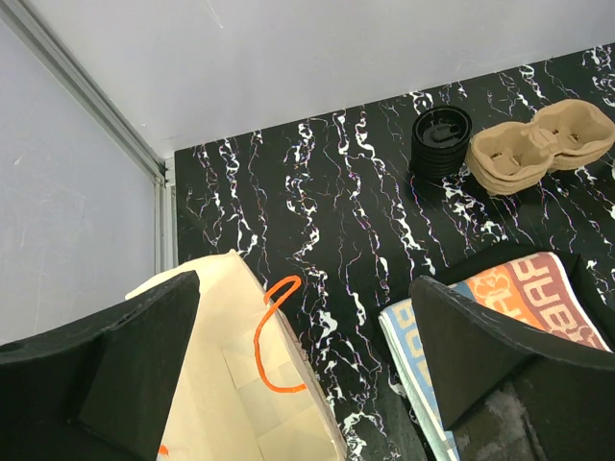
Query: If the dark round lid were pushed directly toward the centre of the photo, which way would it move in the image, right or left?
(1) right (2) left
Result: 2
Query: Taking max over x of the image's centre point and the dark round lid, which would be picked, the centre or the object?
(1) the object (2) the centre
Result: 1
